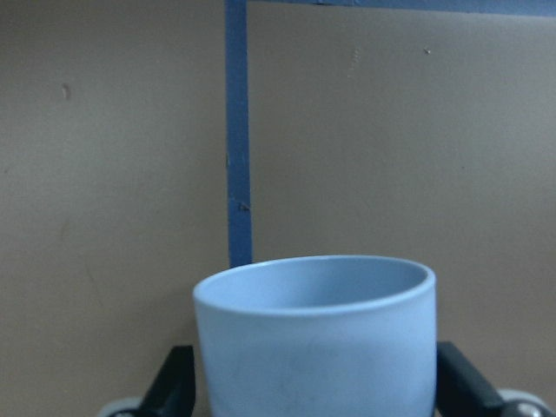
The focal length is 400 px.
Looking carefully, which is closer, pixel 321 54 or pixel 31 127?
pixel 31 127

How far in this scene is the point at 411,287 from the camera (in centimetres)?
17.6

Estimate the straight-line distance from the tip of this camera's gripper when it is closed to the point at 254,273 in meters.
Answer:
0.040

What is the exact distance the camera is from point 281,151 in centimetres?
18.0

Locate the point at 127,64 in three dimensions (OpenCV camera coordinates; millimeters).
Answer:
(-65, -63, 173)

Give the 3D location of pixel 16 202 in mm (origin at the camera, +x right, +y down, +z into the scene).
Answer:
(-106, -3, 162)

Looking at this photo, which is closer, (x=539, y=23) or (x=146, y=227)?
(x=146, y=227)

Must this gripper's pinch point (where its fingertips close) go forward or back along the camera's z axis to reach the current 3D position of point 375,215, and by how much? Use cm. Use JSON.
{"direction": "forward", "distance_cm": 2.4}

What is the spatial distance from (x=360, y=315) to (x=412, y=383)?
2.6 centimetres

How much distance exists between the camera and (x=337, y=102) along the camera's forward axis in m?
0.186

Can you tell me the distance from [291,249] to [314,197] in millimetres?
25

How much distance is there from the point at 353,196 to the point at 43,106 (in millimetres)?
138

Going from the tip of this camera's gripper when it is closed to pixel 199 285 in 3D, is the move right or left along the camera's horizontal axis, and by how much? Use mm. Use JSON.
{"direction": "left", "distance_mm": 45}

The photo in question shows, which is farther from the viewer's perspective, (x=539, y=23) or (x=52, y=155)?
(x=539, y=23)

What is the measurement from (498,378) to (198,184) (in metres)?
0.163

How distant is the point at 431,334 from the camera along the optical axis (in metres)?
0.145

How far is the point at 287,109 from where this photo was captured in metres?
0.182

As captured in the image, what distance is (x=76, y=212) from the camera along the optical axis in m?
0.165

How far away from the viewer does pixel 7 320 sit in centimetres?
15.8

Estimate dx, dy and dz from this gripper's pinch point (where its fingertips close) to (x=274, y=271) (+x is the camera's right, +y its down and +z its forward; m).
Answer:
(-0.014, -0.032, 0.012)

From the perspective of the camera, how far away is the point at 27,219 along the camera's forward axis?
0.532ft

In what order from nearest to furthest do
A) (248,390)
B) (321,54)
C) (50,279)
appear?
(248,390) → (50,279) → (321,54)

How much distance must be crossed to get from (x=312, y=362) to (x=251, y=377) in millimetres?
19

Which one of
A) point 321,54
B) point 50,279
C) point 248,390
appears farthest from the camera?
point 321,54

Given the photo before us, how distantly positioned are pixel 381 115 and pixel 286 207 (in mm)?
63

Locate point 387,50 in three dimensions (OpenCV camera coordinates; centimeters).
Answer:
(5.2, -7.6, 19.2)

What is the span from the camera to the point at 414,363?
127 mm
